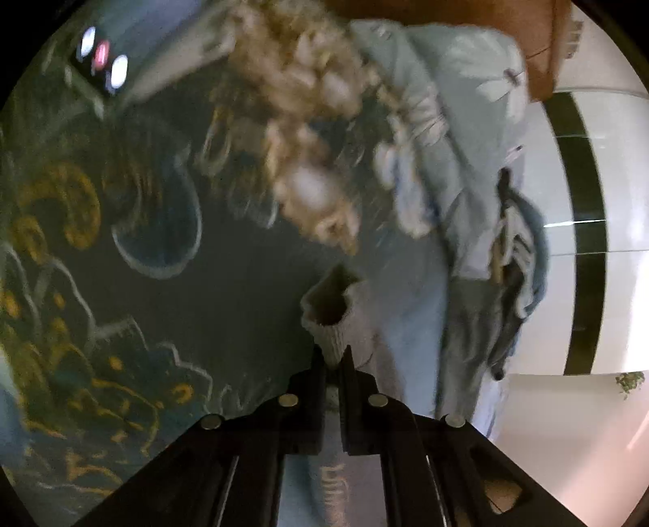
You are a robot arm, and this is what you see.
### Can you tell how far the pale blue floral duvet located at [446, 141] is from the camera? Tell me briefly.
It's 34cm away.

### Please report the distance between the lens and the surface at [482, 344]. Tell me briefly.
It's roughly 41cm from the lens.

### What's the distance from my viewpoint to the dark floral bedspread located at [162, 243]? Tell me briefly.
Roughly 12cm from the viewpoint.

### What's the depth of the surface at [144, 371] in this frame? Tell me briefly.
About 10cm.

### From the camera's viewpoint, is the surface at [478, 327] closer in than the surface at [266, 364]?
No.

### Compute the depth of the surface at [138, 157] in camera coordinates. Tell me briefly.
I'd estimate 10cm.

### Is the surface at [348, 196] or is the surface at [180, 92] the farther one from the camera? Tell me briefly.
The surface at [348, 196] is further.

